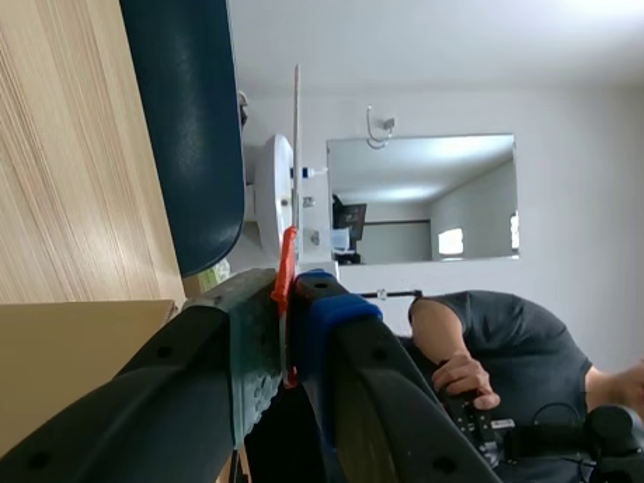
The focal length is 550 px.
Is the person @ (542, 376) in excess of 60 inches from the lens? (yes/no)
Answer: No
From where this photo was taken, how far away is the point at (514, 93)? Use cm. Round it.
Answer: About 273 centimetres
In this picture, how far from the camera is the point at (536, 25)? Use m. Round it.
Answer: About 2.10 metres
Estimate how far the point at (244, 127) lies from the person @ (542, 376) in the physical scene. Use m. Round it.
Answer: About 2.08 metres
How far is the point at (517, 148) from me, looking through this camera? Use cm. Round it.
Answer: About 272 centimetres
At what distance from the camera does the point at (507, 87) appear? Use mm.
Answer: About 2716 millimetres
